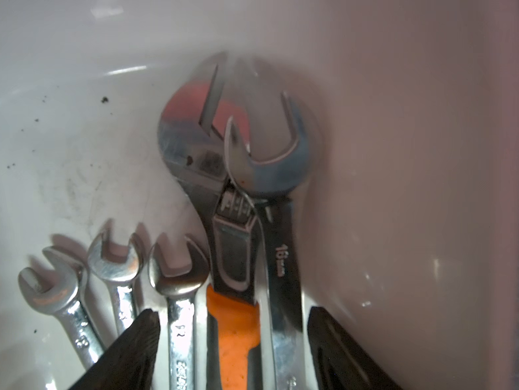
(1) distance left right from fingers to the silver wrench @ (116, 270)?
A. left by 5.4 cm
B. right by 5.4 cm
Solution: A
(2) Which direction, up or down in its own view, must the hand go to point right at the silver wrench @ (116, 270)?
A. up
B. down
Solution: A
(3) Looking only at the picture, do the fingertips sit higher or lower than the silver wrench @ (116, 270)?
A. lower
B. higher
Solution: A
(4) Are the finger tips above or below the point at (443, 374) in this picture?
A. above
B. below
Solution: A
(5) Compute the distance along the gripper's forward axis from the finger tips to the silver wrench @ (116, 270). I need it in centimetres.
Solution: 1.6 cm
